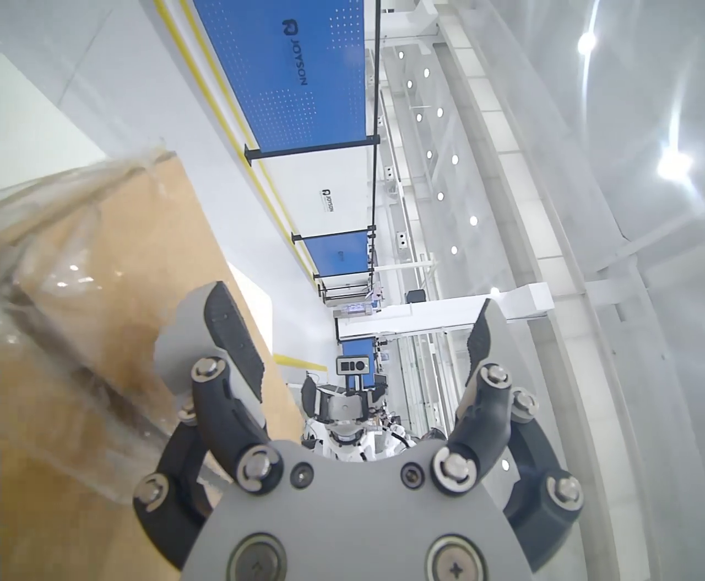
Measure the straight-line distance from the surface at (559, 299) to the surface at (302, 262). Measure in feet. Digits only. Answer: 18.9
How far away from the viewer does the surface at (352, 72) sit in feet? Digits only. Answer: 5.6
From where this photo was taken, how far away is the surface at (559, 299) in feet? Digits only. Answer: 19.2
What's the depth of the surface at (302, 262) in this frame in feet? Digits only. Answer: 13.6
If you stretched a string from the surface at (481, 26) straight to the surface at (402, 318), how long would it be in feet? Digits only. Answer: 30.3
